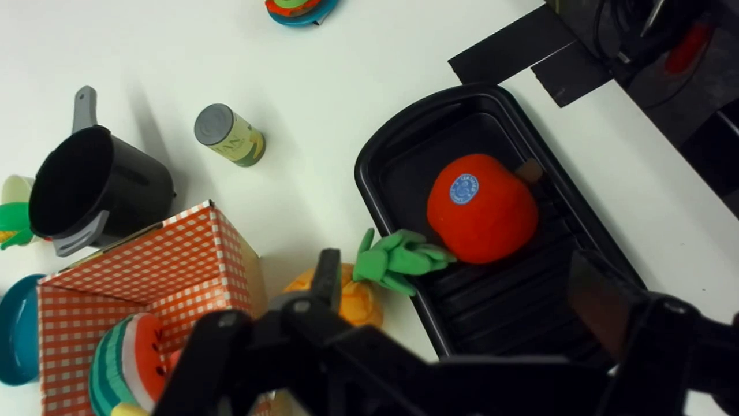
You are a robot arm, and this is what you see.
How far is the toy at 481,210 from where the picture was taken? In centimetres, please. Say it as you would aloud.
thirty centimetres
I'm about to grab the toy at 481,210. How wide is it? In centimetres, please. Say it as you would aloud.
eight centimetres
